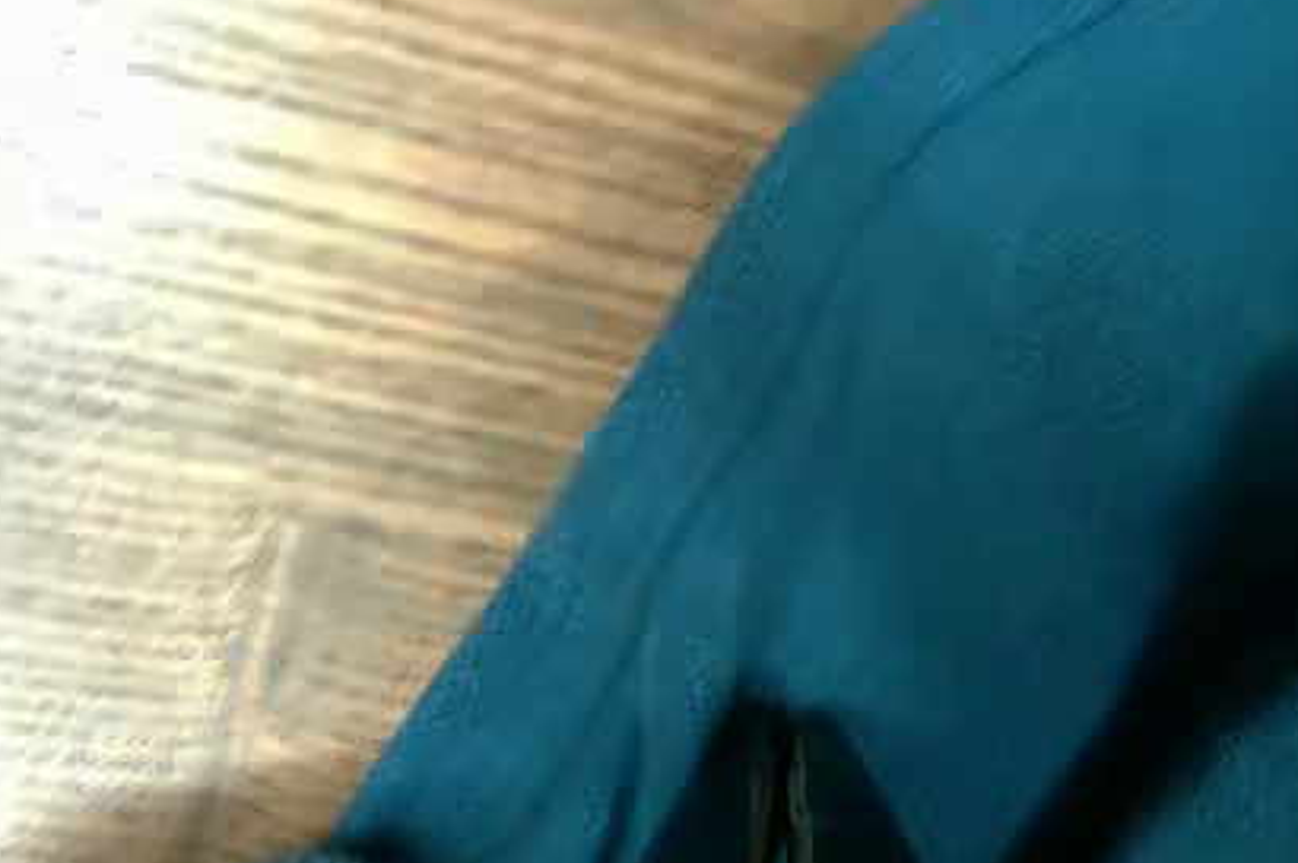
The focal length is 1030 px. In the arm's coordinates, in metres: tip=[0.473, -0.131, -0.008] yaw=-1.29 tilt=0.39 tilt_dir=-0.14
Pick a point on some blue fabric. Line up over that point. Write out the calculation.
Blue fabric: pixel (1290, 201)
Spot straight below the gripper: (768, 738)
Gap right in the image ≈ 0.053 m
Gap up in the image ≈ 0.052 m
Image right, in the arm's axes = (cos(yaw), sin(yaw)) = (cos(-1.29), sin(-1.29)) = (0.277, -0.961)
Image up, in the arm's axes = (-sin(yaw), cos(yaw)) = (0.961, 0.277)
Move = gap right × image right + gap up × image up = 0.053 × (0.277, -0.961) + 0.052 × (0.961, 0.277) = (0.065, -0.037) m
New position = tip + move = (0.473, -0.131) + (0.065, -0.037) = (0.538, -0.168) m
Length of the move = √(0.065² + (-0.037)²) = 0.075 m
Lined up before moving (within 0.02 m)? 0.075 ≥ 0.02, so no
